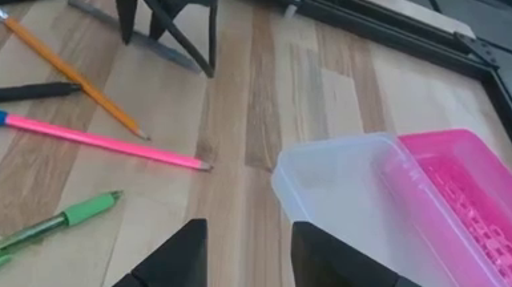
**Gripper's leading side when heading for the orange pencil located at (69, 73), camera view: left or right?**
left

**If the camera had to face the pink pencil located at (83, 137) squarely, which way would it rotate, right or left?**
left

**If this photo were turned upside down, which would then appear lower in it: the pink pencil located at (83, 137) or the orange pencil located at (69, 73)?**
the orange pencil

